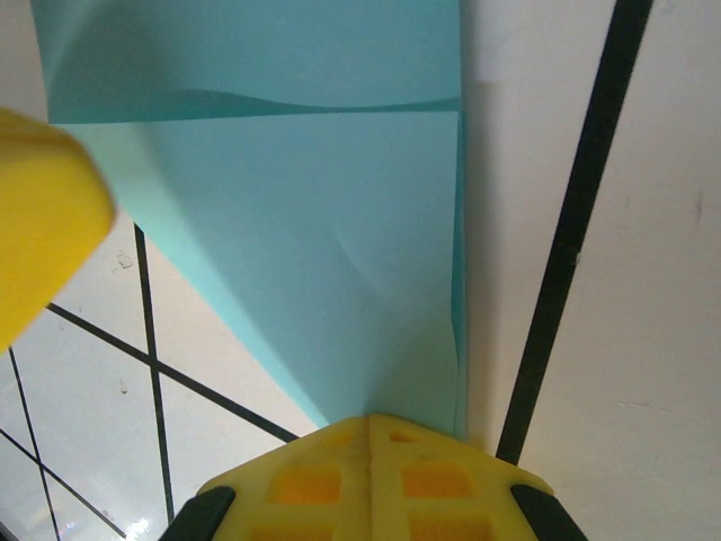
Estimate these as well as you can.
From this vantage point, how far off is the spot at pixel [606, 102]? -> 2.2 inches.
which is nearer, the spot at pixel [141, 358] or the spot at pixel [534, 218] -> The spot at pixel [534, 218].
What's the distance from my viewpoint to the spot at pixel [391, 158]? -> 2.8 inches.
